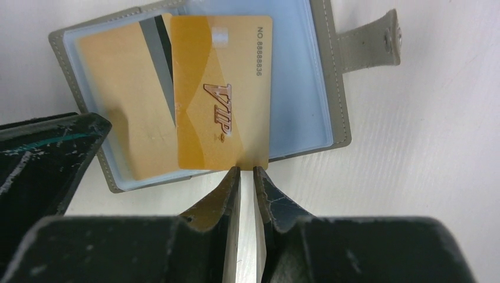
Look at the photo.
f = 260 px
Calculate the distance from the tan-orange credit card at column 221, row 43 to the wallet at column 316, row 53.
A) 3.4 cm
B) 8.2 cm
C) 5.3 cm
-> C
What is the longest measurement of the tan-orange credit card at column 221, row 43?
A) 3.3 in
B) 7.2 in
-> A
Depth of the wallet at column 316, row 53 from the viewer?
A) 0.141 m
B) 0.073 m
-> A
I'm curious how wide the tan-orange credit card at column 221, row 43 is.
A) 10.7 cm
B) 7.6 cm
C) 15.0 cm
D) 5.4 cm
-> D
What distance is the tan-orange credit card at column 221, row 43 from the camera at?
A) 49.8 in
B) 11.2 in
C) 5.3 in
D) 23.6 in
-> C
